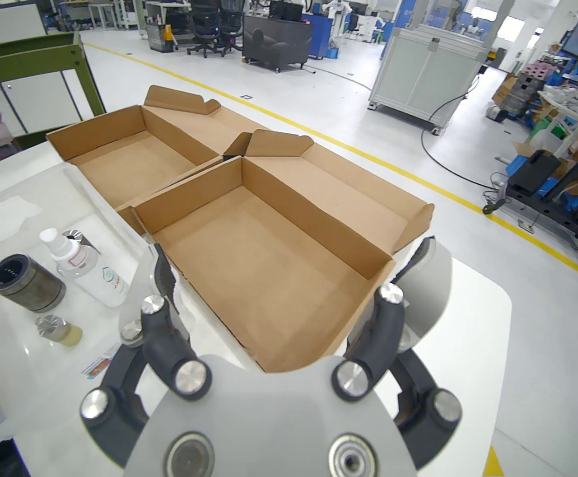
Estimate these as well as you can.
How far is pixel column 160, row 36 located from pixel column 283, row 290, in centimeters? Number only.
454.0

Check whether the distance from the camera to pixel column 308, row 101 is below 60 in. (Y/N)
N

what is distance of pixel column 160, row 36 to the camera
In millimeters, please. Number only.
3138

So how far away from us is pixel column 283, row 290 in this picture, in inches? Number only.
12.8

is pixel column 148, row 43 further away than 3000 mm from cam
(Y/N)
Y

